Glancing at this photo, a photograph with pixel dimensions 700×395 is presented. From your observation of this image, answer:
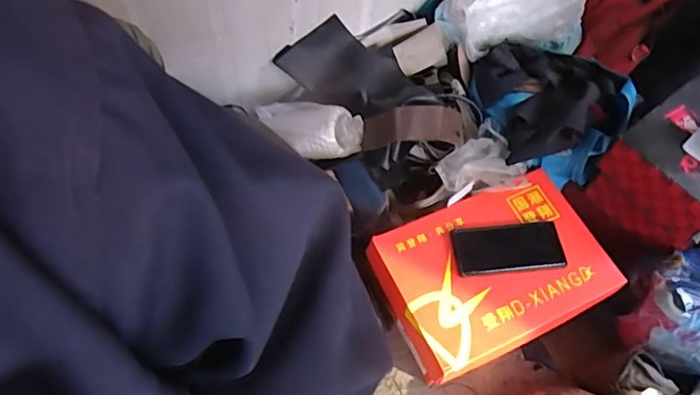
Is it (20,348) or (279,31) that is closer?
(20,348)

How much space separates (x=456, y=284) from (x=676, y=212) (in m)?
0.313

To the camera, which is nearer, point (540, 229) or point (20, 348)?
point (20, 348)

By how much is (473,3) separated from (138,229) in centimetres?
76.3

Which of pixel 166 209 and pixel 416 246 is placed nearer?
pixel 166 209

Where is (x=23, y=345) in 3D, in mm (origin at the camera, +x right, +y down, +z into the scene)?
(-91, 41, 145)

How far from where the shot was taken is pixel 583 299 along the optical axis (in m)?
0.730

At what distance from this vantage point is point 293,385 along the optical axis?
0.852 ft

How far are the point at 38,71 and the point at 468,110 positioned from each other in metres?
0.749

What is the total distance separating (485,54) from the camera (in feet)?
2.778

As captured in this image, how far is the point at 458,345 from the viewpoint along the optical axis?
0.686 meters

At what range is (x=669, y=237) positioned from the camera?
0.748 m

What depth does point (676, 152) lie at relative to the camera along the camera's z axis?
2.369 ft

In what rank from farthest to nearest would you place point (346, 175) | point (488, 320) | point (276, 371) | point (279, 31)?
point (346, 175), point (279, 31), point (488, 320), point (276, 371)

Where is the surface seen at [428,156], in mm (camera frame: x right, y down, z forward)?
(122, -63, 803)

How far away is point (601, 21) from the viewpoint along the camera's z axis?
0.961 metres

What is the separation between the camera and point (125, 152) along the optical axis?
0.145m

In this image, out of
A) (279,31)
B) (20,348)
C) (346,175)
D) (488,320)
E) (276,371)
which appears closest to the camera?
(20,348)

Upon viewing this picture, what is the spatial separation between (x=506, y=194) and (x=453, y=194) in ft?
0.276

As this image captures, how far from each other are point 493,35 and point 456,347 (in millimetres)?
489

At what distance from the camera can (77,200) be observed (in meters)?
0.141

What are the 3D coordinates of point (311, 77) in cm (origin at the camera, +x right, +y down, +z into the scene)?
(-6.1, -19.0, 83.0)

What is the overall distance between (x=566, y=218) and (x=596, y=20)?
0.421m
